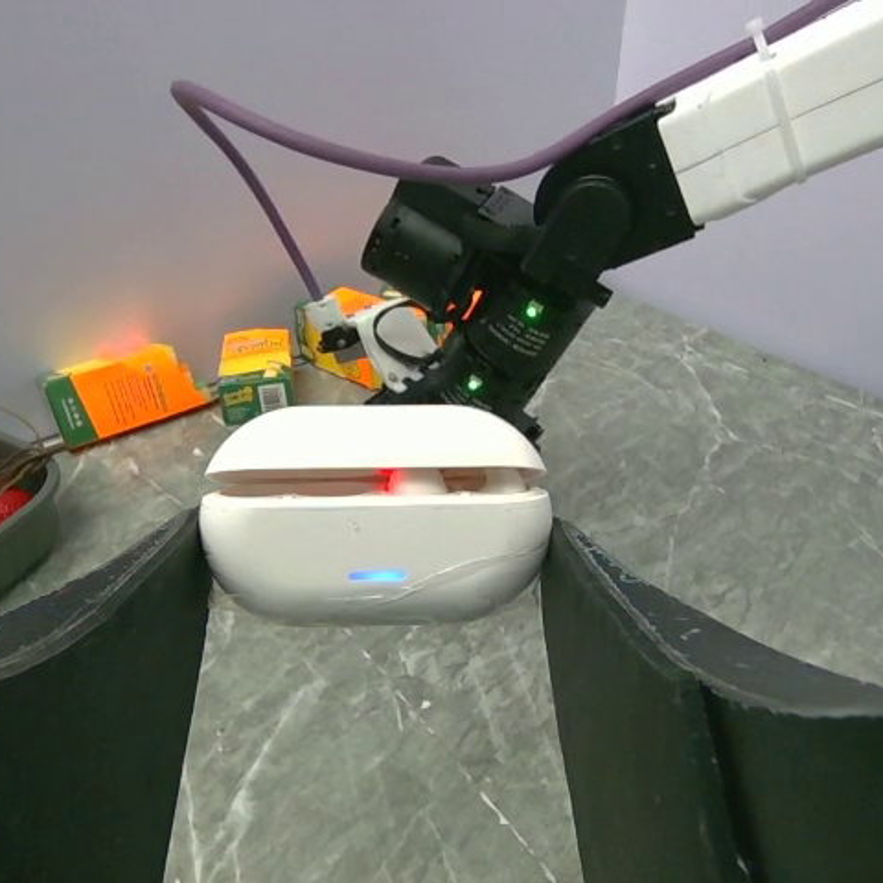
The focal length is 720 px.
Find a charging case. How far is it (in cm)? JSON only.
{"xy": [352, 514], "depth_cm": 12.9}
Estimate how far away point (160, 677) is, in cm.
11.1
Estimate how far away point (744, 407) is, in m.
0.725
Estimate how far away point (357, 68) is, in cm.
74.1
